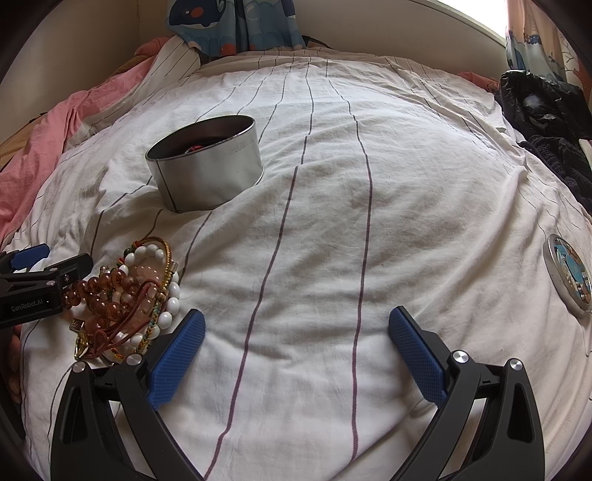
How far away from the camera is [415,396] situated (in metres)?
0.079

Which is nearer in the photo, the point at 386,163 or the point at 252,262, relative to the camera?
the point at 252,262

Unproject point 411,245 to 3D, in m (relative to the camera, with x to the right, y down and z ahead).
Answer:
(0.072, -0.002, 0.131)

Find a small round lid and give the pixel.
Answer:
(568, 276)

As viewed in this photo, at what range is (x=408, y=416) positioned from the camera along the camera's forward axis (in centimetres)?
7.3

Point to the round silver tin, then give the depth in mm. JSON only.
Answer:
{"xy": [207, 167], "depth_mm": 142}

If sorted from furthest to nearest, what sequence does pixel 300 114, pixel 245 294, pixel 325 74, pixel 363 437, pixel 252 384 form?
pixel 325 74
pixel 300 114
pixel 245 294
pixel 252 384
pixel 363 437

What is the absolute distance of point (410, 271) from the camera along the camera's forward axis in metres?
0.123

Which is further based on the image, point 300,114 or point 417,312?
point 300,114

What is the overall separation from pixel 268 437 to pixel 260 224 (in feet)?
0.385

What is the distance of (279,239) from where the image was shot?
136 mm

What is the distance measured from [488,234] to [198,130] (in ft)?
0.907

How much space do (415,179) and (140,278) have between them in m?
0.209

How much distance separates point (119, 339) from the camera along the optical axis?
0.280 ft

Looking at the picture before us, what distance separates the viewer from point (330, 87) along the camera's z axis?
1.334ft

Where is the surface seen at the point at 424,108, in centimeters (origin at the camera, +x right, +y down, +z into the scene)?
(28.8, -31.7, 38.3)

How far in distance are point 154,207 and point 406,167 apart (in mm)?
213

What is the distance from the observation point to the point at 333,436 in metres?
0.068

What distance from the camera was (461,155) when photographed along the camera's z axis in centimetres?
19.7
